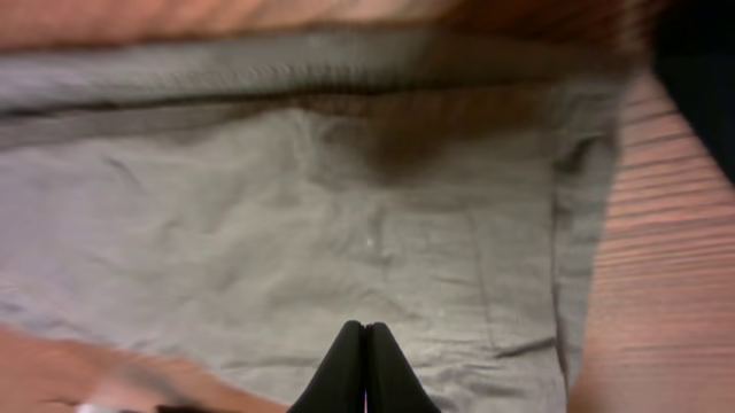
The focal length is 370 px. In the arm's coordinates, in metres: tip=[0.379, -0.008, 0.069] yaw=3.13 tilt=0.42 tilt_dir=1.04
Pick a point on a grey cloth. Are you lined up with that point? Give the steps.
Grey cloth: at (277, 187)
Spot straight below the gripper: (404, 170)
Error right in the picture ≈ -0.055 m
Error up in the picture ≈ -0.019 m
Picture right, in the arm's axes = (cos(yaw), sin(yaw)) = (cos(3.13), sin(3.13)) = (-1.000, 0.012)
Picture up, in the arm's axes = (-sin(yaw), cos(yaw)) = (-0.012, -1.000)
Move = error right × picture right + error up × picture up = -0.055 × (-1.000, 0.012) + (-0.019) × (-0.012, -1.000) = (0.055, 0.018) m
Target = tip + move = (0.379, -0.008) + (0.055, 0.018) = (0.434, 0.010) m
Distance to move = √(0.055² + 0.018²) = 0.058 m
Lined up (within 0.02 m)? 0.058 ≥ 0.02, so no
